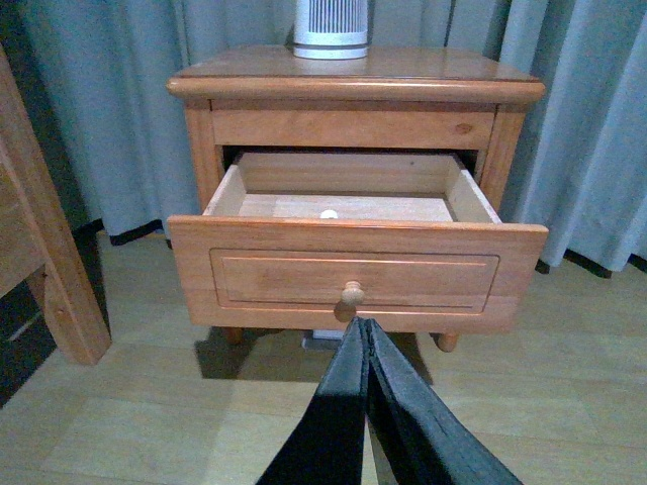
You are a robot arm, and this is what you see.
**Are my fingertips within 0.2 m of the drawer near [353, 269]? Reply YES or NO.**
NO.

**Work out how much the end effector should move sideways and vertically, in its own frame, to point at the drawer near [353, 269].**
Right 0.023 m, down 0.162 m.

